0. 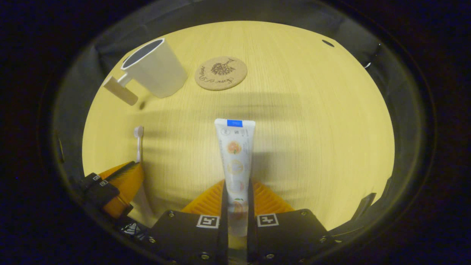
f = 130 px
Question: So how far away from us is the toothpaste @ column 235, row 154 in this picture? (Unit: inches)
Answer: 4.0

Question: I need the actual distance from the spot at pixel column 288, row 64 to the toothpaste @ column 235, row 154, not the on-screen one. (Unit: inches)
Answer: 8.7

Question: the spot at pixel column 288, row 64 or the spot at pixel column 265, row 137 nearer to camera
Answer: spot at pixel column 265, row 137

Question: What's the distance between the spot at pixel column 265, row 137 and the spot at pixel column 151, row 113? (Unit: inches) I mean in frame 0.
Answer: 7.6

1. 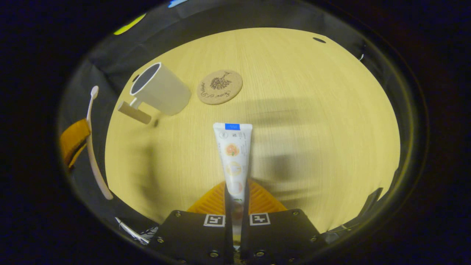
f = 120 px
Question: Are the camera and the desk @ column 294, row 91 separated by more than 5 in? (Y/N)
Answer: Y

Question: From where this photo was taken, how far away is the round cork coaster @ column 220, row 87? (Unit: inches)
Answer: 8.1

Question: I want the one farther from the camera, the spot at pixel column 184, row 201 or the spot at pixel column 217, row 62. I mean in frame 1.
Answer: spot at pixel column 217, row 62

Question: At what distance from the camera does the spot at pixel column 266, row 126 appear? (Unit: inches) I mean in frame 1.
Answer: 6.7

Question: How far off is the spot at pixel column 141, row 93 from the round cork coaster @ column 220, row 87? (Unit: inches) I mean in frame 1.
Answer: 5.6

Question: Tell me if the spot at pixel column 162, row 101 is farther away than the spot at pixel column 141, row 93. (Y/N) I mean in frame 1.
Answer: Y

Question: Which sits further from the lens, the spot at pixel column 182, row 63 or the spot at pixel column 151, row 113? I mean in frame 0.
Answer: spot at pixel column 182, row 63

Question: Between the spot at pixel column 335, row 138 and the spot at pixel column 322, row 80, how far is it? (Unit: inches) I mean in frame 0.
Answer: 5.3

